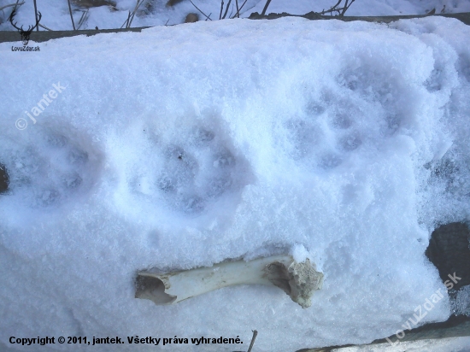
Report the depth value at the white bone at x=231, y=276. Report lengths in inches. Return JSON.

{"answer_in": 19.9}

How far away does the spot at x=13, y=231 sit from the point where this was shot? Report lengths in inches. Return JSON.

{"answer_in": 19.8}

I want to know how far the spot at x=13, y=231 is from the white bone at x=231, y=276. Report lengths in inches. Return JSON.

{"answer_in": 7.9}

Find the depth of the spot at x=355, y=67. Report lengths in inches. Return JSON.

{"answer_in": 21.2}

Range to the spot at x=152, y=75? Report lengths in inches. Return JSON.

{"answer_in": 20.3}

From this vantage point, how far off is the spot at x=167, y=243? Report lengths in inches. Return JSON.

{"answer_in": 19.5}

